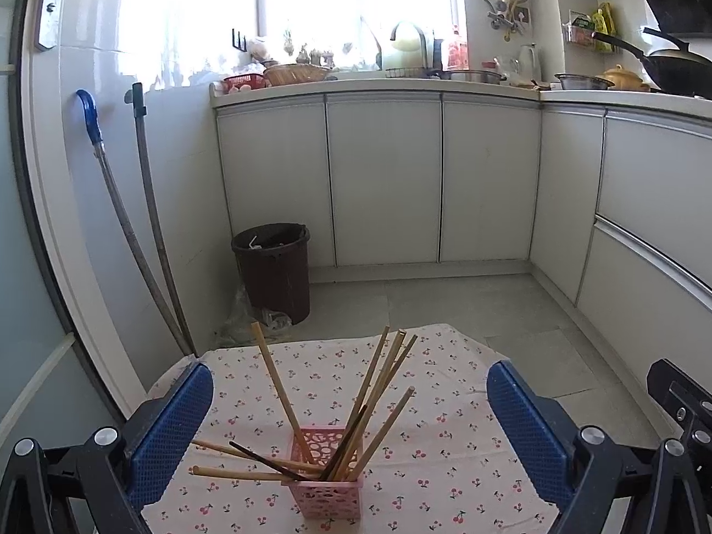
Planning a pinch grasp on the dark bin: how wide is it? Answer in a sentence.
The breadth of the dark bin is about 8.7 inches.
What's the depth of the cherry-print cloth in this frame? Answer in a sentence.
Judging by eye, the cherry-print cloth is 11.7 inches from the camera.
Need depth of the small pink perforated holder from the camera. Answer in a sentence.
The depth of the small pink perforated holder is 11.5 inches.
